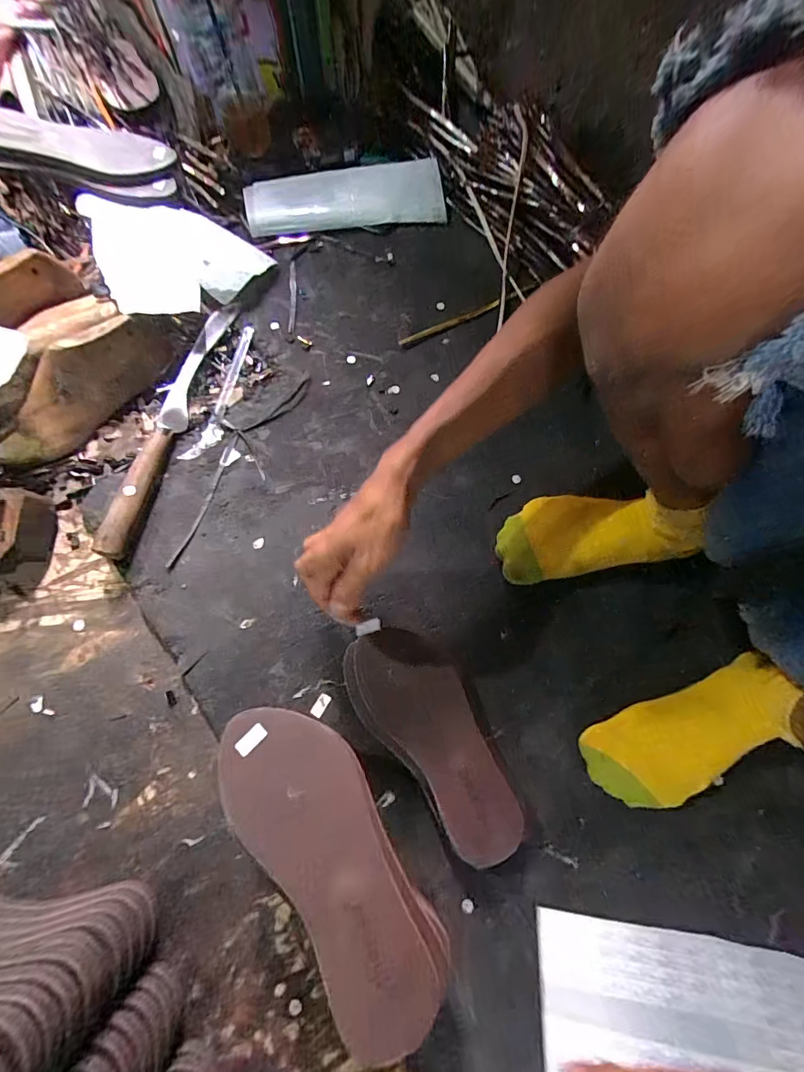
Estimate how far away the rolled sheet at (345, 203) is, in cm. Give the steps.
Edges: (244, 207), (443, 190)
Physical size ≈ 31.0 cm
Size in the image = √((443 − 244)² + (207 − 190)²) = 200 px
Focal length ≈ 430 px
Depth = focal length × physical size ÷ size in the image = 430 × 31.0 ÷ 200 = 66.7 cm
